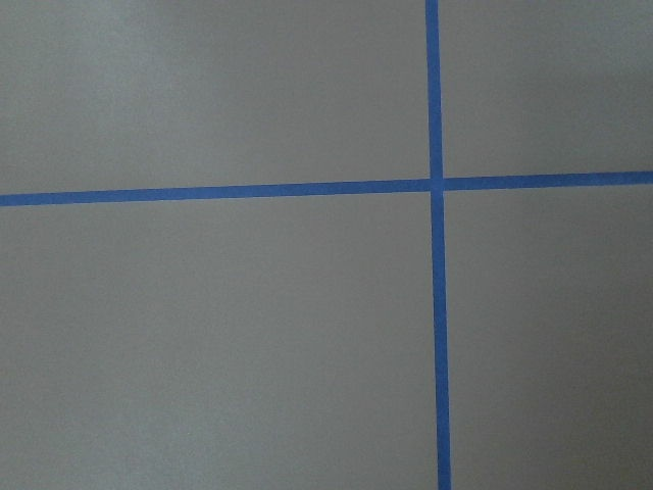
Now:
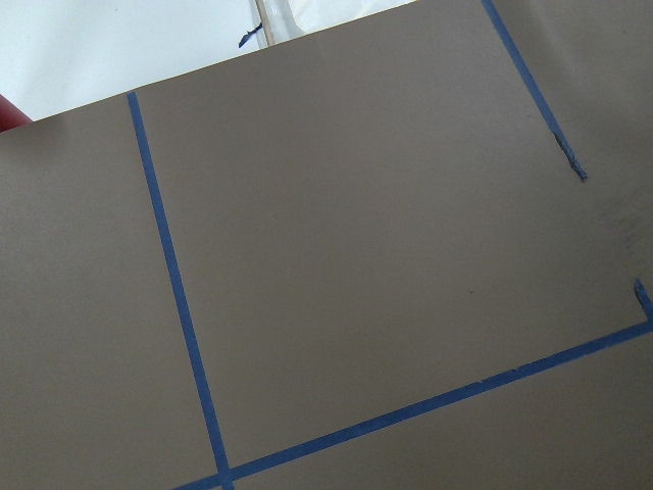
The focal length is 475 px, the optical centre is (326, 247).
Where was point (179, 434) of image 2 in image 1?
[394, 129]
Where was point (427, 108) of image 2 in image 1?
out of view
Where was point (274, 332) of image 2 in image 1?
[530, 50]
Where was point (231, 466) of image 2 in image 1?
[445, 176]
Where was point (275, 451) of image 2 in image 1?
[495, 176]
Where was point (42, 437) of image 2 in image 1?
[247, 93]
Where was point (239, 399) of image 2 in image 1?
[469, 112]
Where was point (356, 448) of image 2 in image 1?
[586, 198]
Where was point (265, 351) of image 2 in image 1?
[513, 69]
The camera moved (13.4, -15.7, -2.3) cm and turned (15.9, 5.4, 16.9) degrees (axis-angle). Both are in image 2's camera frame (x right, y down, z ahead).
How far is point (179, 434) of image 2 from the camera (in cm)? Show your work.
Same point in image 1: (394, 129)
Lens distortion: small
Corrected for the turn = (394, 129) rotated by (-15.9, -5.4, -16.9) degrees = (331, 254)
Shift in y = 254 - 434 = -180 px
Pixels from centre = 254 - 247 = 7 px
Depth = (focal length * move down - pixels from centre * move ahead) / shift = (475 * (-15.7) - 7 * (-2.3)) / (-180) = (-7457.5 - (-16.1)) / (-180) = -7441.4 / (-180) = 41.3 cm
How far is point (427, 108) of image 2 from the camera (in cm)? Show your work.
Same point in image 1: out of view, so can't triangulate
Depth: about 49.2 cm
